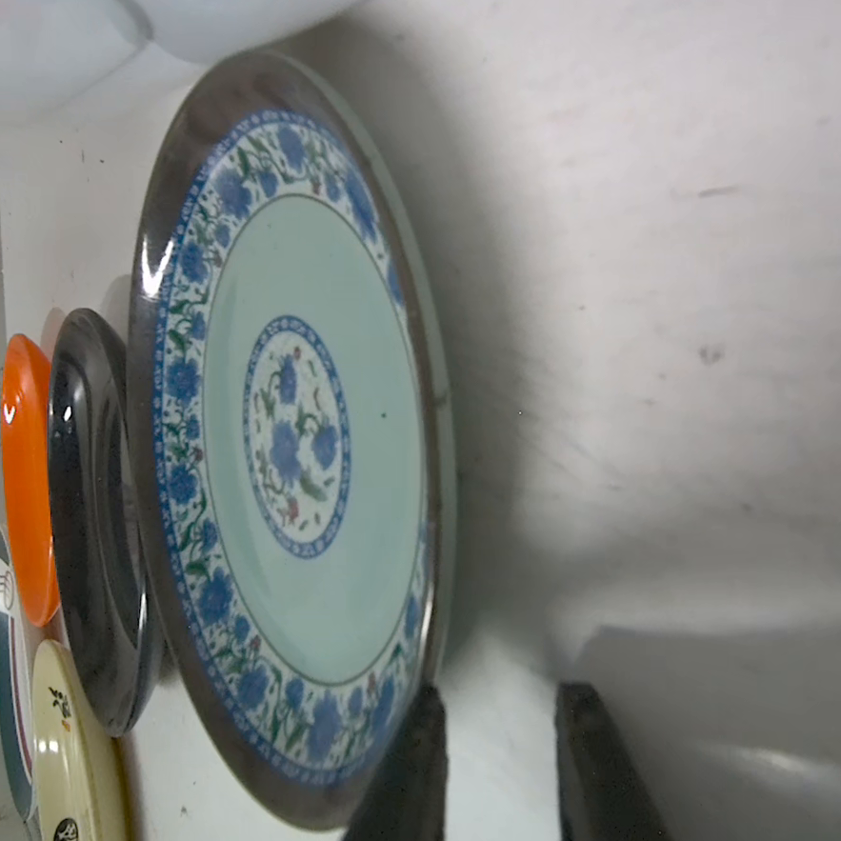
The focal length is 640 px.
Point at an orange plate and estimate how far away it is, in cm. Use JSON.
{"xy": [29, 368], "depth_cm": 36.2}
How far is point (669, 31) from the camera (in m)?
0.078
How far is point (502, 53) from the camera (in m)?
0.097
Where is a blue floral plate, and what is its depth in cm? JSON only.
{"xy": [289, 415], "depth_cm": 14.8}
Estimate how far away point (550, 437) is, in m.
0.099
